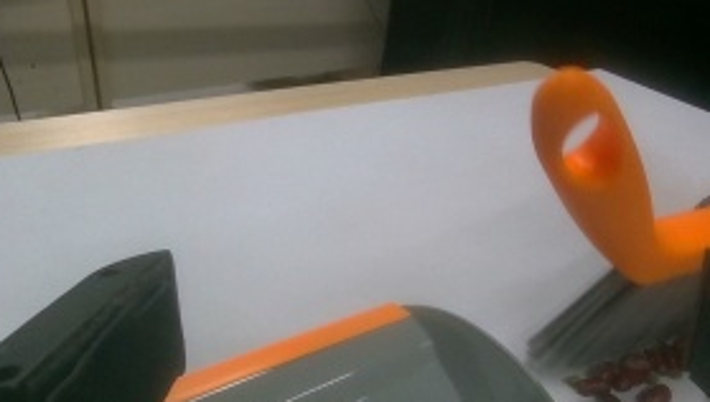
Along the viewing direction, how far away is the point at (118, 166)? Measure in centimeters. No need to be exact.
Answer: 35 cm
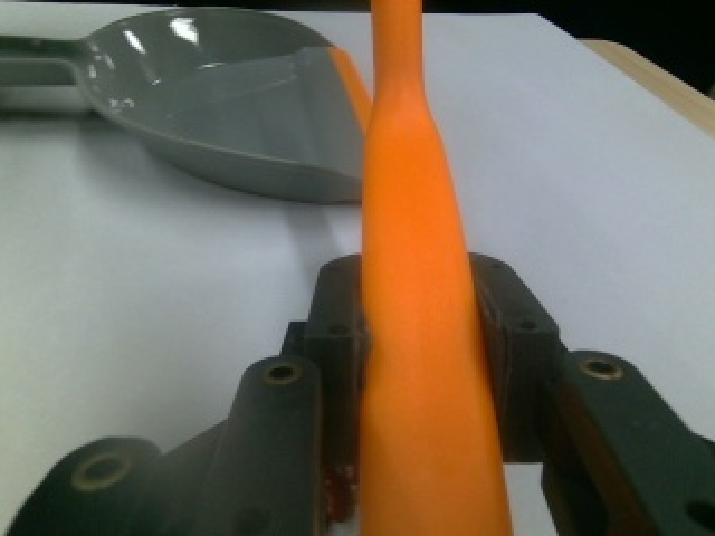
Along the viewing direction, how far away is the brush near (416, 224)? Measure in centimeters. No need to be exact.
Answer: 9 cm
